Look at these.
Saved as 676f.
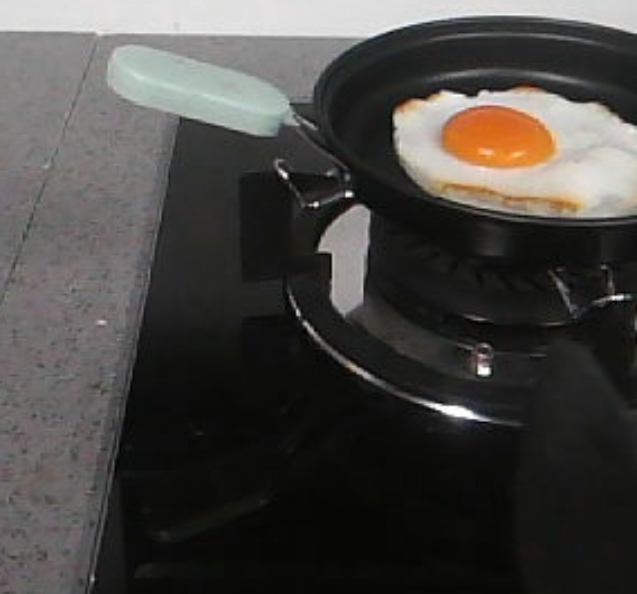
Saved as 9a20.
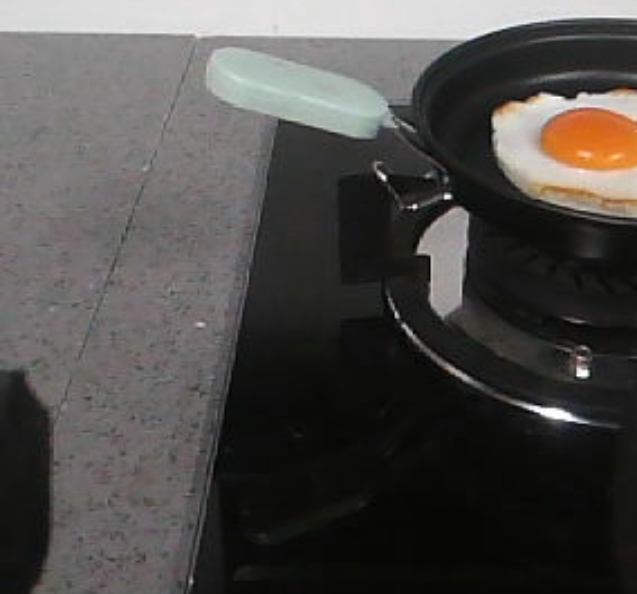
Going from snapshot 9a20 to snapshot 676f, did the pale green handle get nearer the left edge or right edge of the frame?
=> left edge
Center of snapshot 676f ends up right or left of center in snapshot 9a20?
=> right
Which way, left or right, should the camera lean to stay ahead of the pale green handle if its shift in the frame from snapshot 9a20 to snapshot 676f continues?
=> left
